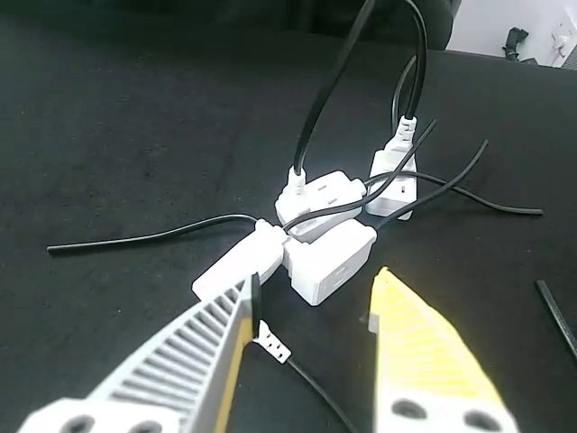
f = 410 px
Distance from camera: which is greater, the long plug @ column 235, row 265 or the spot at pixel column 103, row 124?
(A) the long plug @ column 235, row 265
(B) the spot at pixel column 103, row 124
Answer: (B) the spot at pixel column 103, row 124
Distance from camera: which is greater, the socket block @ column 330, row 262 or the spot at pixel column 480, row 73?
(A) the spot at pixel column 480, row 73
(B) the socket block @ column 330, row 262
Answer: (A) the spot at pixel column 480, row 73
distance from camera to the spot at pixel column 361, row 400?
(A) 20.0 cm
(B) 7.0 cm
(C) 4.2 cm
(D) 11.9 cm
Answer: (A) 20.0 cm
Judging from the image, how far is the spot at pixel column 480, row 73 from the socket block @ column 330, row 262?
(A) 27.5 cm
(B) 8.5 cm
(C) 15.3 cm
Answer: (A) 27.5 cm
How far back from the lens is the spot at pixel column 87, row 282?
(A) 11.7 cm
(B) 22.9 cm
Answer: (B) 22.9 cm
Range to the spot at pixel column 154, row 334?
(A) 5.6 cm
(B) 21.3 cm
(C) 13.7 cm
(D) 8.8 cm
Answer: (B) 21.3 cm
